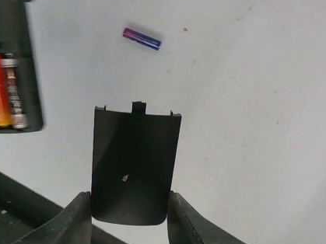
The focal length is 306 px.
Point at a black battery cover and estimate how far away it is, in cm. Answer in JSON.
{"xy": [133, 161], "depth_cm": 14.1}
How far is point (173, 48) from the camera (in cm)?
33.5
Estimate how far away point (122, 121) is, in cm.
13.3
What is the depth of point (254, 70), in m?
0.33
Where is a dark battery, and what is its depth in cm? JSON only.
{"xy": [15, 92], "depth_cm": 18.2}
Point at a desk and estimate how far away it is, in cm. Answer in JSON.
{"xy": [269, 92], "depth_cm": 33.1}
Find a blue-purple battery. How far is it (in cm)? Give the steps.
Position in the image: (141, 38)
Edges: (123, 30), (159, 46)
Size in the image = √((159 − 123)² + (46 − 30)²) = 39 px
Actual size ≈ 4.3 cm
Distance = focal length × actual size ÷ size in the image = 306 × 4.3 ÷ 39 = 33.7 cm
